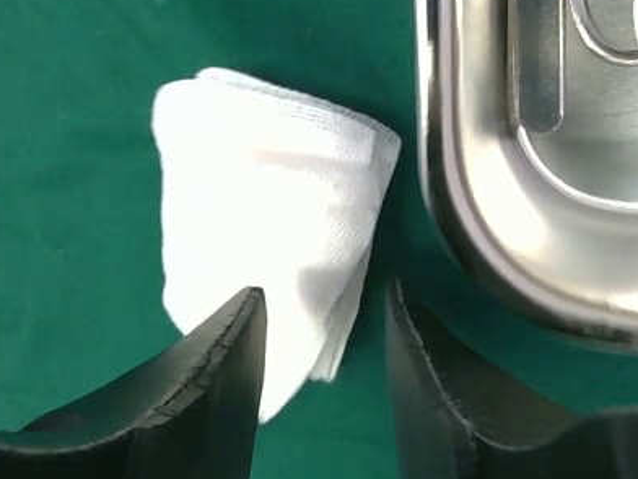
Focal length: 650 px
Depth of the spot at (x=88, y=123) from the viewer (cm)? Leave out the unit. 19.6
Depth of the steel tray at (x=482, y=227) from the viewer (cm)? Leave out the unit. 10.2
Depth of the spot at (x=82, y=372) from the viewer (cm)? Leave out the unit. 23.7
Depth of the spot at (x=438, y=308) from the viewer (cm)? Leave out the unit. 16.2
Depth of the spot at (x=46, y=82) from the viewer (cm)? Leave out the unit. 19.9
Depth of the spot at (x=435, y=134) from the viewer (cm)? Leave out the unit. 10.0
